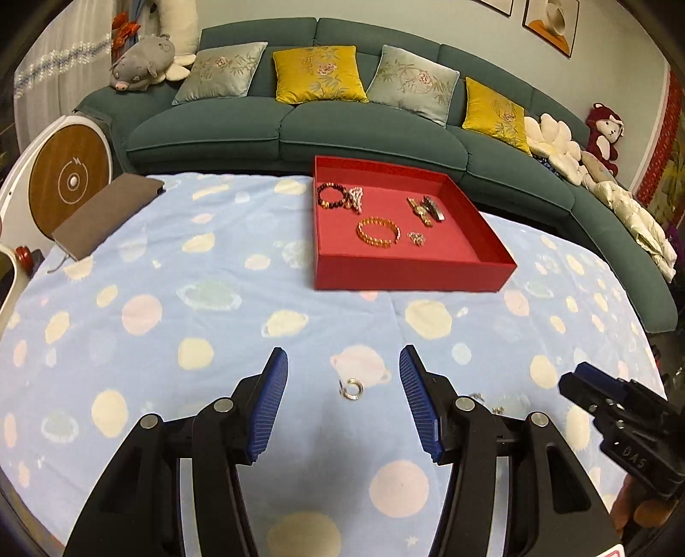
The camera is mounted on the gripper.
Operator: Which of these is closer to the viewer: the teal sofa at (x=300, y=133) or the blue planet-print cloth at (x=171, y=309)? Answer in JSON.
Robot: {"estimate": "blue planet-print cloth"}
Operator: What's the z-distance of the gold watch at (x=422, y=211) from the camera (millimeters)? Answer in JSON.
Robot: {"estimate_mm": 398}
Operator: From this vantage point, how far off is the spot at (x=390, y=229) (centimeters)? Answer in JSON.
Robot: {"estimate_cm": 36.2}
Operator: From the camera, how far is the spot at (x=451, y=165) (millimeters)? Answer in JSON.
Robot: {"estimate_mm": 861}
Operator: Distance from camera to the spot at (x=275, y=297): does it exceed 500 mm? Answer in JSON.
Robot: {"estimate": false}
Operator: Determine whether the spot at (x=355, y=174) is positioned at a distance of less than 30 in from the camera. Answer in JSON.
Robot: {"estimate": true}
